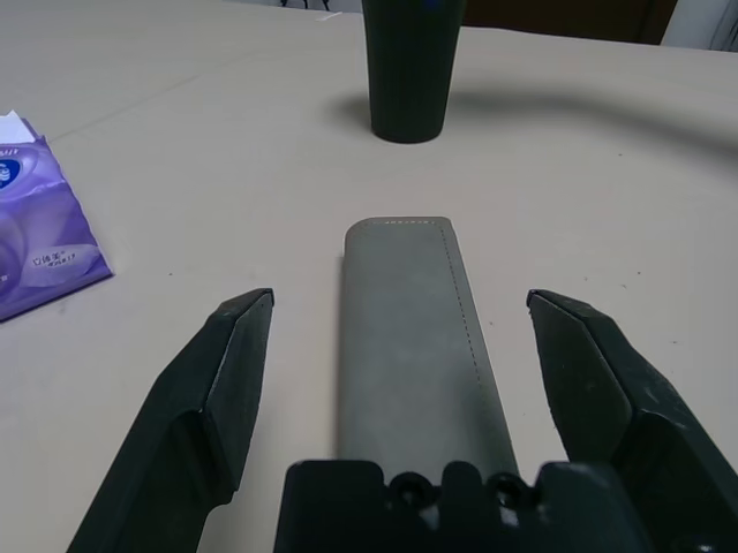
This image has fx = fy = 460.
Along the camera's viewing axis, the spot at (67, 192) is twenty-one centimetres out.
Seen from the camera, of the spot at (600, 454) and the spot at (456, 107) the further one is the spot at (456, 107).
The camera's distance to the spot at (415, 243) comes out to twenty-two centimetres.
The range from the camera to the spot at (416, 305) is nineteen centimetres.
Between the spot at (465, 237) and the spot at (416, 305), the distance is nine centimetres.
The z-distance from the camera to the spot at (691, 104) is forty-one centimetres.
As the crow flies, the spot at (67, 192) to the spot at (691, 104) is fifty centimetres.
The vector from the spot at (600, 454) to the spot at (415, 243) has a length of fourteen centimetres.
